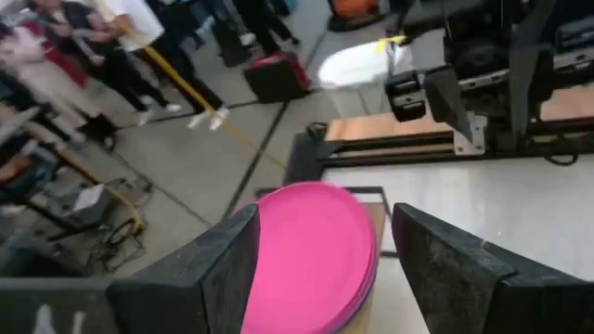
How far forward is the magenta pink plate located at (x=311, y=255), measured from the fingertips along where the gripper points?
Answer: Still 7.4 inches.
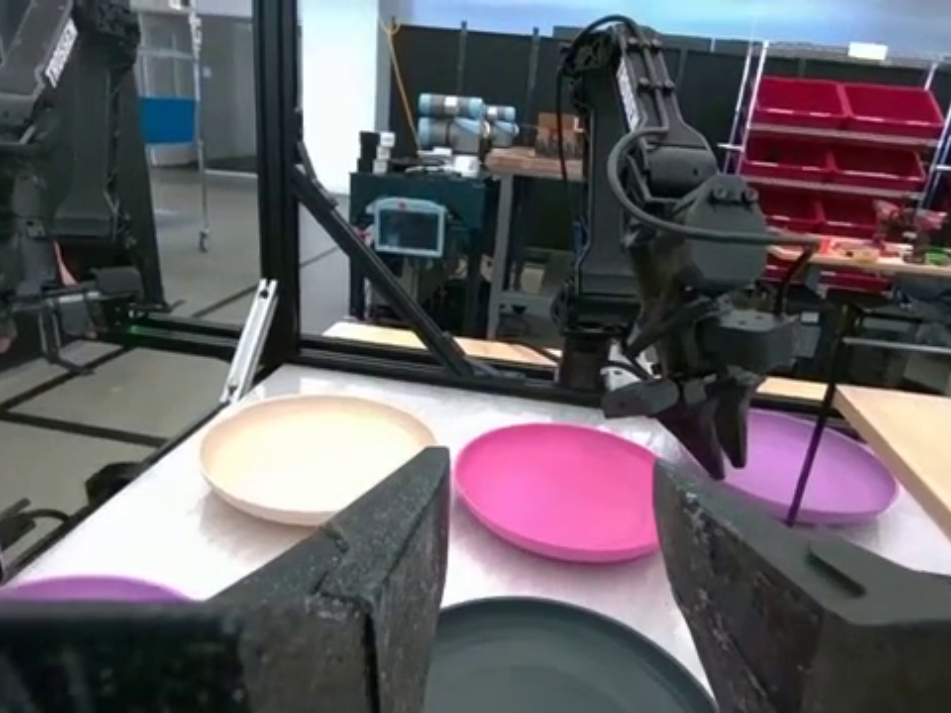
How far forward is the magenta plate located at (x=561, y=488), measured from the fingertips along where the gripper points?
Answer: Still 14.7 inches.
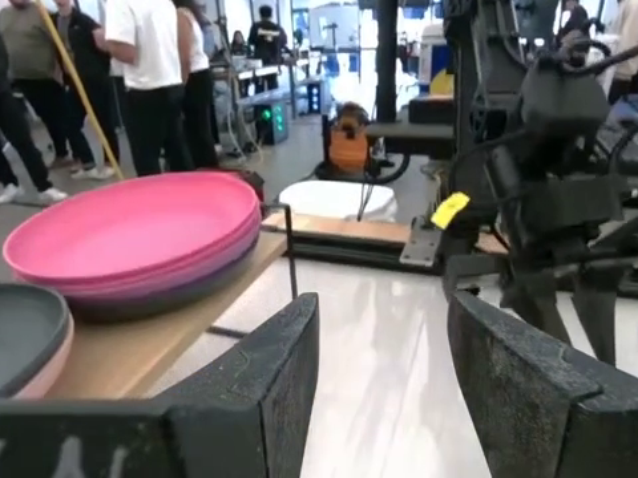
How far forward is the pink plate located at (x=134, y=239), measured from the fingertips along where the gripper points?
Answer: Still 10.0 inches.
